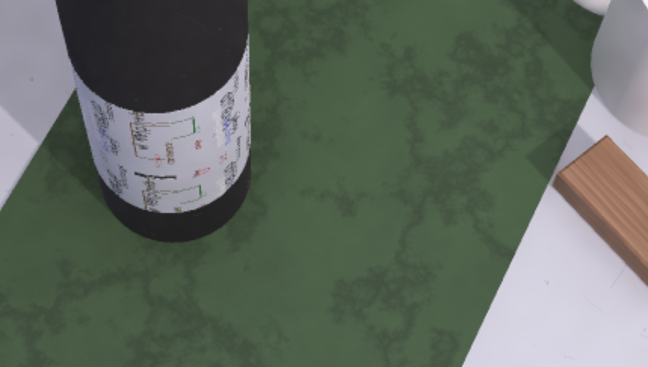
Q1. Now determine: the block at pixel (633, 216) or point (124, 94), which is farther from the camera?
A. point (124, 94)
B. the block at pixel (633, 216)
A1. B

Q2. How much farther from the camera is point (243, 175) than point (121, 20)?
A. 171 millimeters
B. 36 millimeters
C. 79 millimeters
D. 371 millimeters
A2. A

Q3. Compute the depth of the bottle at pixel (156, 29) in camera coordinates.
A. 320 millimeters
B. 2118 millimeters
C. 600 millimeters
D. 1128 millimeters
A3. C

Q4. please estimate depth for point (595, 216)
A. 786 millimeters
B. 1396 millimeters
A4. A

Q5. Depth of point (385, 114) from the viewer?
A. 1789 millimeters
B. 1209 millimeters
C. 817 millimeters
A5. C

Q6. Say the depth of point (639, 307).
A. 784 millimeters
B. 1312 millimeters
A6. A

Q7. Tell me how far it is between the block at pixel (633, 216) and point (121, 20).
A. 299 millimeters
B. 519 millimeters
A7. A

Q8. What's the length of the vector from point (124, 94) to the bottle at pixel (156, 29)?
A. 45 millimeters
B. 171 millimeters
C. 87 millimeters
A8. A

